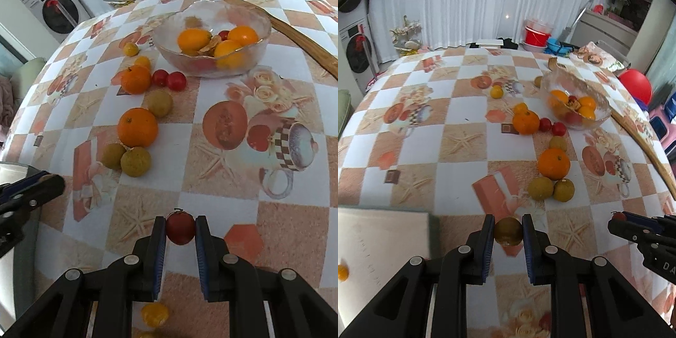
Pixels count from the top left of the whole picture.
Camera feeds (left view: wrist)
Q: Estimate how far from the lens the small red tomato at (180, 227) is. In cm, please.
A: 11.5 cm
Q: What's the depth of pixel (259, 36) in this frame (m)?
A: 0.159 m
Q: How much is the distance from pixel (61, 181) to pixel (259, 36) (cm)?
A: 24.7 cm
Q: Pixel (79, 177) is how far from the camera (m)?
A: 0.206 m
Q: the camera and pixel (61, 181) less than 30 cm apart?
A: Yes
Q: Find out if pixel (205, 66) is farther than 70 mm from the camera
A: Yes
